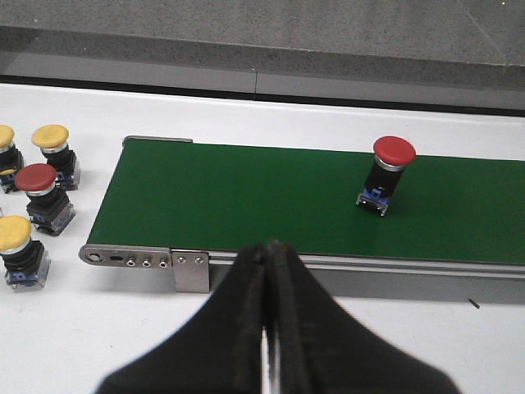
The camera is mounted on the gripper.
If a laser pointer held at the yellow button at (52, 135) put its dot on the red button at (394, 151), in which direction across the image was it shining, right or left? Answer: Right
Someone named the side of the yellow button at (52, 135) that the red button at (394, 151) is on and got it right. Which side did they name, left or right? Answer: Right
